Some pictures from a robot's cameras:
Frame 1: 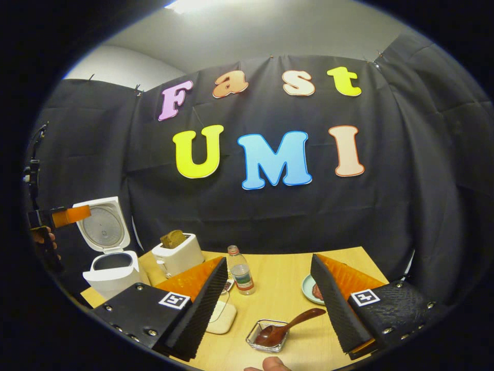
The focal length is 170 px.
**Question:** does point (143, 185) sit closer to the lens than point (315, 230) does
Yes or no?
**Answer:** No

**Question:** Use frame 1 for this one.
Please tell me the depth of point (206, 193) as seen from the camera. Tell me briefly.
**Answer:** Approximately 82.4 cm.

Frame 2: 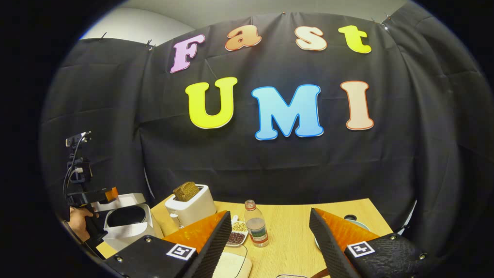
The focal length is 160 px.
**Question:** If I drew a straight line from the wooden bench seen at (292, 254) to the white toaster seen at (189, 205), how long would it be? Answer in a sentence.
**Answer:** That's roughly 36.5 cm.

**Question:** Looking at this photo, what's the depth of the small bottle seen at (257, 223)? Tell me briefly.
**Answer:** 35.6 cm or so.

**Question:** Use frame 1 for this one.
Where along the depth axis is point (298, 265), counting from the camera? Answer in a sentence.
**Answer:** The camera is 52.2 cm from point (298, 265).

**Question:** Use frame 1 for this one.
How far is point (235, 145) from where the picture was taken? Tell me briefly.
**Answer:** Looks like 78.2 cm.

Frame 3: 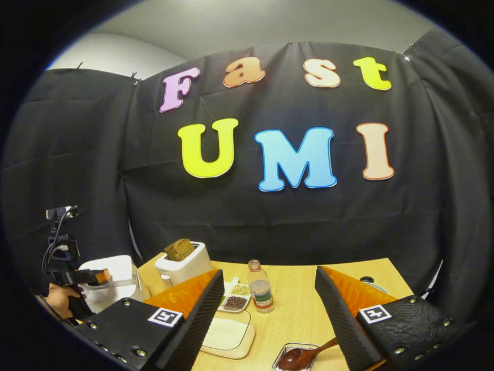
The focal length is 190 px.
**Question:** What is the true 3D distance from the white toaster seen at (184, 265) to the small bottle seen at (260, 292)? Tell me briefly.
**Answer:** Roughly 23.8 cm.

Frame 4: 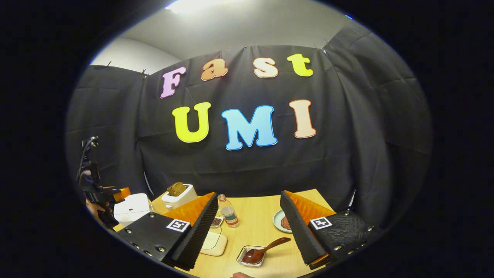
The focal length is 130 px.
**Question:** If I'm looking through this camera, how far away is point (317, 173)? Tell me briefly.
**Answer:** About 71.6 cm from the camera.

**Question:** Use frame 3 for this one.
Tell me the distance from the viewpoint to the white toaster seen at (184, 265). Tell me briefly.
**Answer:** Around 46.1 cm.

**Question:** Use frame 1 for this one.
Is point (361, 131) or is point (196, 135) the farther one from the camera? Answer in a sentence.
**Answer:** Point (196, 135) is the more distant one.

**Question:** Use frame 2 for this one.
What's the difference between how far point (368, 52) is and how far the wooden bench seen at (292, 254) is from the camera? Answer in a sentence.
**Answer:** The gap is 22.4 cm.

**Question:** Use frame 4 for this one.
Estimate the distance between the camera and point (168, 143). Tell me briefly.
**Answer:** Depth: 79.8 cm.

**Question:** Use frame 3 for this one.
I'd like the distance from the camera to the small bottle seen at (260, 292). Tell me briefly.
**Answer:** 36.1 cm or so.

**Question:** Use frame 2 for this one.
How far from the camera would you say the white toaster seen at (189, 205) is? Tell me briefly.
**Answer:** Approximately 44.9 cm.

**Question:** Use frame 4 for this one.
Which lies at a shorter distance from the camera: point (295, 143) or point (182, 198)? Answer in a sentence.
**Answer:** The closer one is point (182, 198).

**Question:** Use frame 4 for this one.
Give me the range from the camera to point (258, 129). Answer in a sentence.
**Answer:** Its depth is about 75.1 cm.

